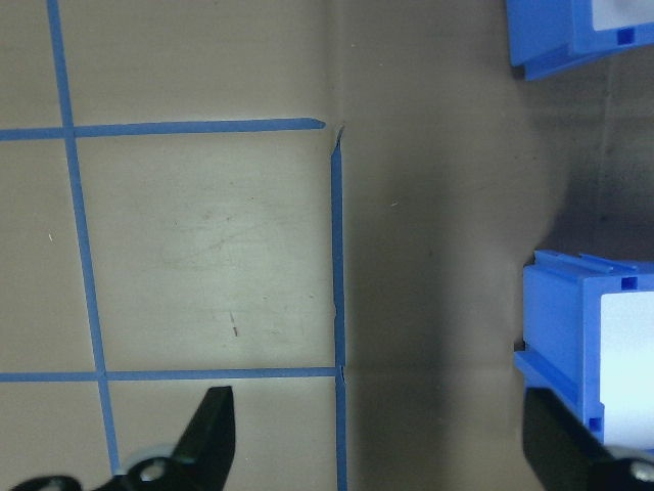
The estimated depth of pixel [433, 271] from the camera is 45.0 centimetres.
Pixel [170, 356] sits 47.4 centimetres from the camera.
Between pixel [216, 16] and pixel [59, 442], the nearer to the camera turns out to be pixel [216, 16].
